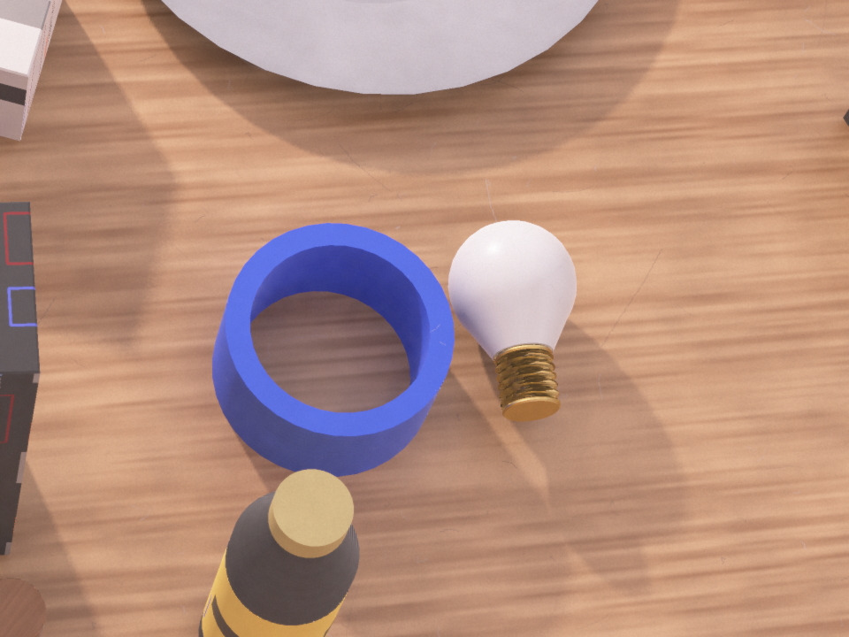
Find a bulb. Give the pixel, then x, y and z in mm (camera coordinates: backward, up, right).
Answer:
(516, 309), at (-1281, 4, 39)

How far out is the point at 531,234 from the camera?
1291mm

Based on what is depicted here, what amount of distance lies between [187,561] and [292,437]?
0.223ft

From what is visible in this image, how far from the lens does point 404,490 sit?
129.0cm

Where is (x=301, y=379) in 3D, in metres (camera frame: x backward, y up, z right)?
(-1.302, -0.026, -0.053)

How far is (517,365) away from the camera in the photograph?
1282mm

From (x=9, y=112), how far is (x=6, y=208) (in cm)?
21.6

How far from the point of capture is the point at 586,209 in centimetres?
136.0

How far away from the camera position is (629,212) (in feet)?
4.471

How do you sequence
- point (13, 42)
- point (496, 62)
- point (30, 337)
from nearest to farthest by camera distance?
point (30, 337) < point (13, 42) < point (496, 62)

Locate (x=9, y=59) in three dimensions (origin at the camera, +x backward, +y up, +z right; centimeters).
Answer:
(-126.9, 10.8, -17.4)

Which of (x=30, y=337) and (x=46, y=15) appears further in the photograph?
(x=46, y=15)

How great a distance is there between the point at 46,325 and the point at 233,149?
0.119 m

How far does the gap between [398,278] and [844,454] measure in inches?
8.51

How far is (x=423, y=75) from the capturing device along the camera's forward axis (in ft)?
4.433

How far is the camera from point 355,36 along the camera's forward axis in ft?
4.466

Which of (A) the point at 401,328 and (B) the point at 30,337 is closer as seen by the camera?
(B) the point at 30,337

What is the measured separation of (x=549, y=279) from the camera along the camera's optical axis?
128.4 centimetres
